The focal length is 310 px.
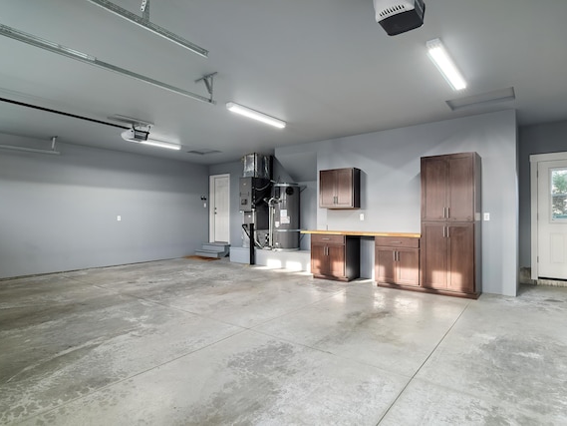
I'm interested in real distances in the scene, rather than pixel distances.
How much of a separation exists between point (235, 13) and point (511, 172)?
15.0ft

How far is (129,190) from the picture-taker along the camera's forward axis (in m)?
8.31

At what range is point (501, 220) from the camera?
4.67m

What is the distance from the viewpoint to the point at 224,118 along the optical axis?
207 inches

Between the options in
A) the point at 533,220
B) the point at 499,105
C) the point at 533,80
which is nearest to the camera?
the point at 533,80

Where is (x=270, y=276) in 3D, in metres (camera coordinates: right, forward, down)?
(-0.26, 6.34, 1.31)

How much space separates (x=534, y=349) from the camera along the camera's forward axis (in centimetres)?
274

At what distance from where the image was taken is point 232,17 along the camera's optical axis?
257 centimetres

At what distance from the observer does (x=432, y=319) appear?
3.57 m

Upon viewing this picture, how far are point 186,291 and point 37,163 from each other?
4.73 m

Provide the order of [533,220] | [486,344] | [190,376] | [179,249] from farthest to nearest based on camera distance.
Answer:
[179,249] → [533,220] → [486,344] → [190,376]

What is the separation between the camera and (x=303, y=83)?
12.6ft

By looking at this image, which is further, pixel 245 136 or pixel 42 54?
pixel 245 136

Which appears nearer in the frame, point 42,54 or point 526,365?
point 526,365

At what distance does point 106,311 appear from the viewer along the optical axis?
4.15m

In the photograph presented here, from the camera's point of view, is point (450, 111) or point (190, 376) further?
point (450, 111)

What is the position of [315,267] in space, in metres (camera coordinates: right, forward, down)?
(0.64, 6.08, 1.09)

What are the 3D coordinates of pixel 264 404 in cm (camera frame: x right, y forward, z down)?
(-12, 204, 127)

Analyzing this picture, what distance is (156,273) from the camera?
6.82 m

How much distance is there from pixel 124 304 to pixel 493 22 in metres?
5.36

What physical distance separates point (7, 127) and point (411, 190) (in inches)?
300

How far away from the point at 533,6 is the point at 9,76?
17.8 ft

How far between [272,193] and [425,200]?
13.8ft
